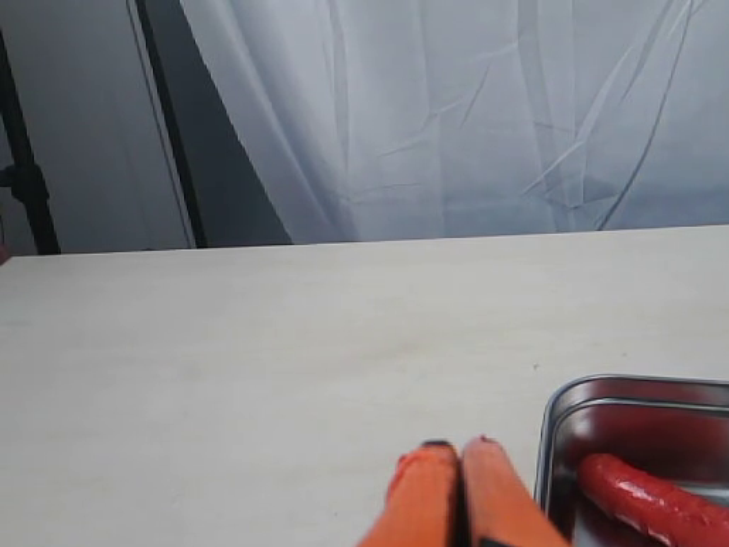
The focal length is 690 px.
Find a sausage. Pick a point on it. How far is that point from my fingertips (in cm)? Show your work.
Where the fingertips would meet: pixel (460, 494), depth ~ 12.0 cm
Sausage: pixel (697, 527), depth ~ 33.7 cm
Ahead = object depth - fingertip depth = 33.7 - 12.0 = 21.7 cm
Right of the fingertips ~ 11.6 cm
Down from the fingertips ~ 7.3 cm
Straight-line distance = sqrt(ahead**2 + right**2 + down**2) = sqrt(21.7**2 + 11.6**2 + 7.3**2) = 25.7 cm
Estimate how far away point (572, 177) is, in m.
0.761
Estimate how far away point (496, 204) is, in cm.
77.3
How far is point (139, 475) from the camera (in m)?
0.419
